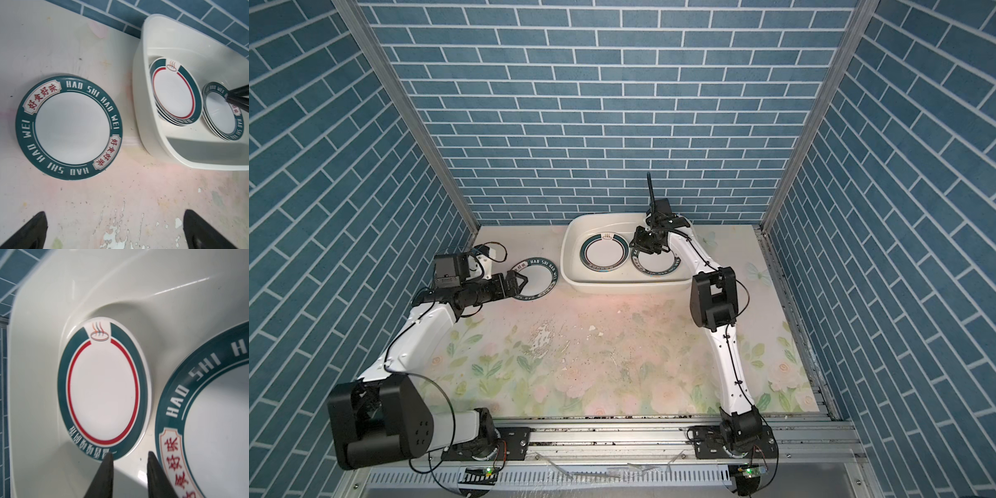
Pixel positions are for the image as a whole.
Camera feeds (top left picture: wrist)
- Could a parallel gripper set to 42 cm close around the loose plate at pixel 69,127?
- yes
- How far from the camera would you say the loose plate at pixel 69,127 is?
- 25.8 cm
